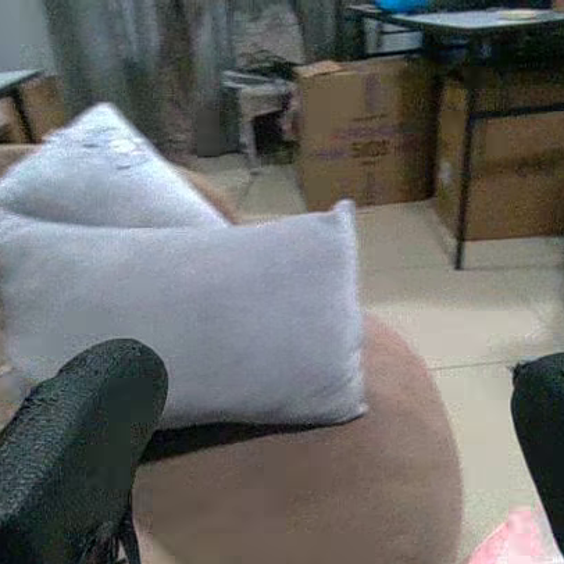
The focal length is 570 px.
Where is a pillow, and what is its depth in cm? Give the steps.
Position in the image: (247, 311)
Edge pixels: (5, 321), (361, 312)
Size in pixels = √((361 - 5)² + (321 - 312)²) = 356 px
True size ≈ 38.7 cm
Distance = focal length · true size / size in pixels = 570 · 38.7 / 356 = 62.0 cm
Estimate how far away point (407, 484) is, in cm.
61.5
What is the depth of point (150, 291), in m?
0.602
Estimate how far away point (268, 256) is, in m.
0.632
